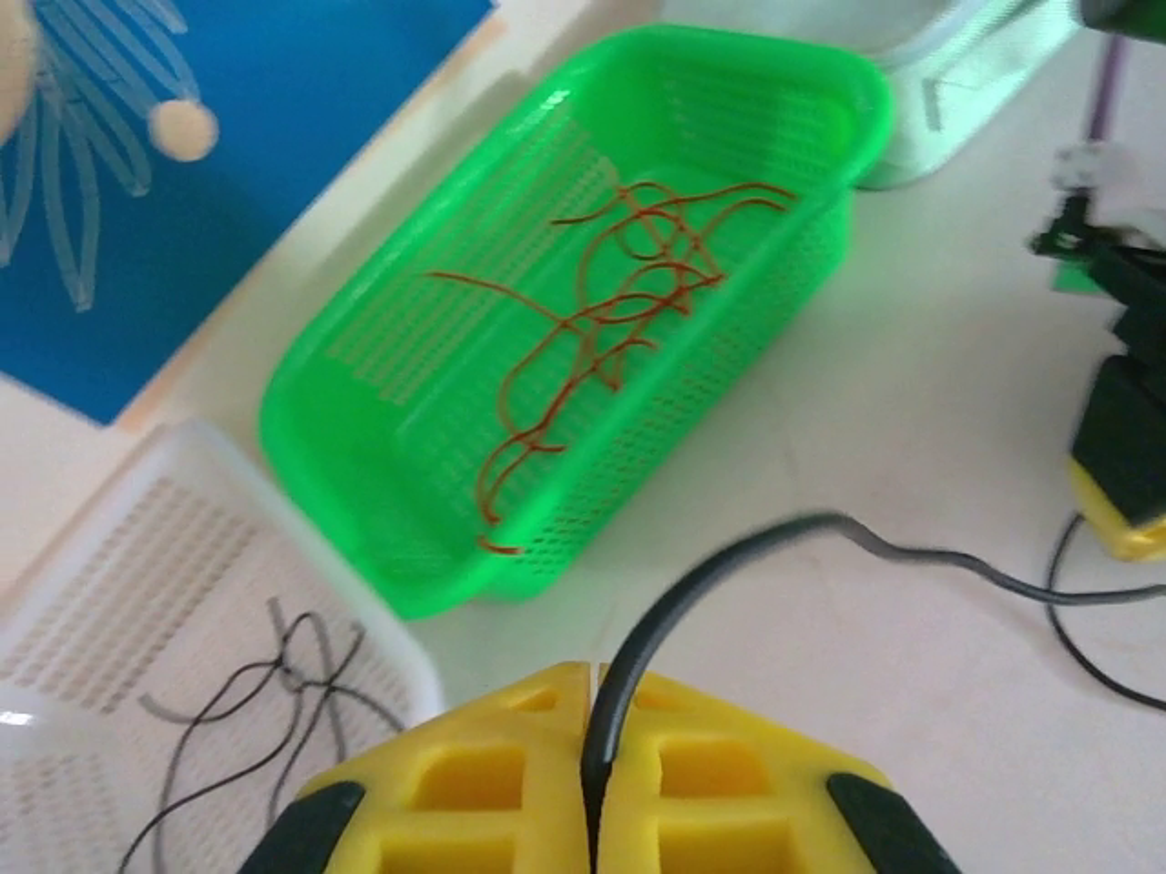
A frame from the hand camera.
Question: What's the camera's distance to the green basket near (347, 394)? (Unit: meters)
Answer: Maybe 0.496 m.

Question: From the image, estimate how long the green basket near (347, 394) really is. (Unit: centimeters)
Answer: I'd say 36.3 cm.

